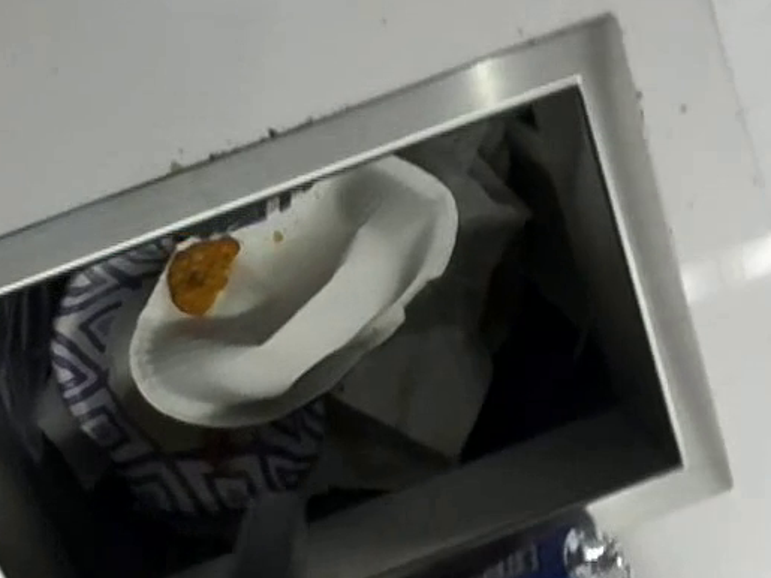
Input: Need to know how long the white dish at (339, 259) is before moving on. Round it. Spell it out.
Output: Eighteen centimetres
Input: In this image, is the white dish at (339, 259) narrower than 4 centimetres? (yes/no)
Output: No
Input: Along the viewing direction, how far away is the white dish at (339, 259)? Round it. Spell it out.
Output: Fifty-one centimetres
